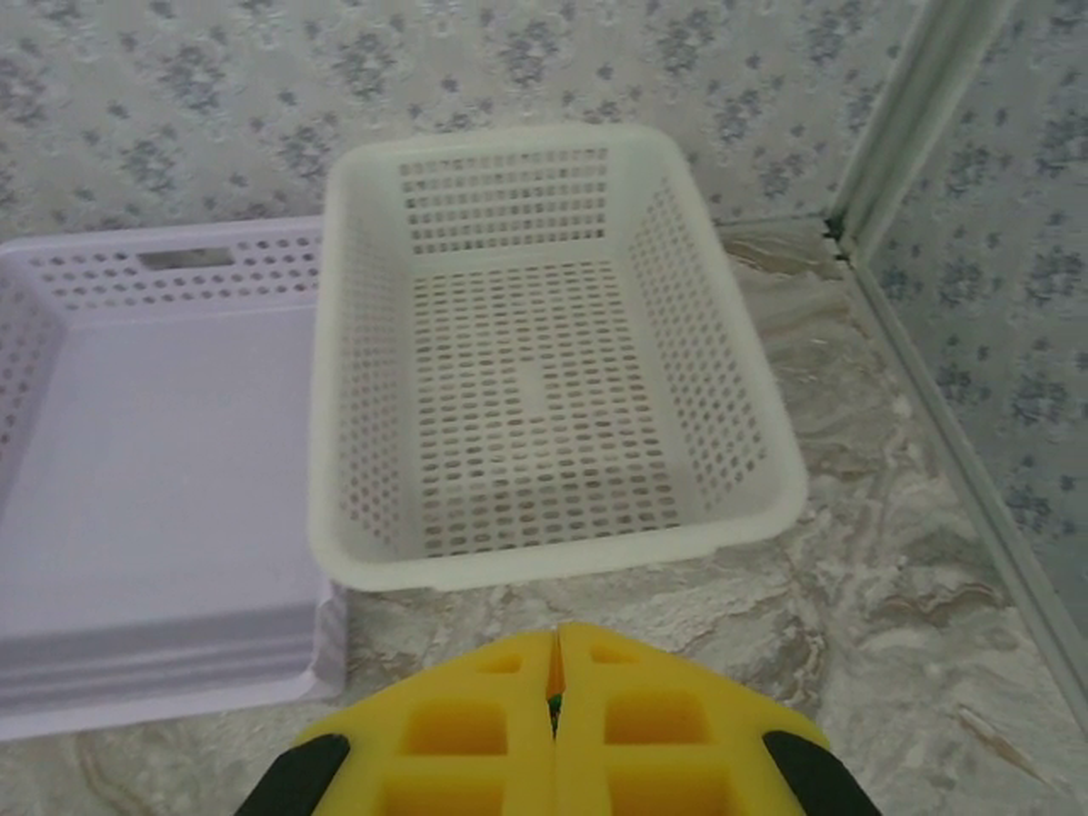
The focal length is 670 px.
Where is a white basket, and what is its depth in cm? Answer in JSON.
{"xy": [541, 373], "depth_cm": 51.2}
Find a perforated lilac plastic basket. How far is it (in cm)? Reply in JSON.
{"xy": [164, 594], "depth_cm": 41.9}
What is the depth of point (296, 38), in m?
0.44
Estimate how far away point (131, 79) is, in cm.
44.4
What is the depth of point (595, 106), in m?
0.52
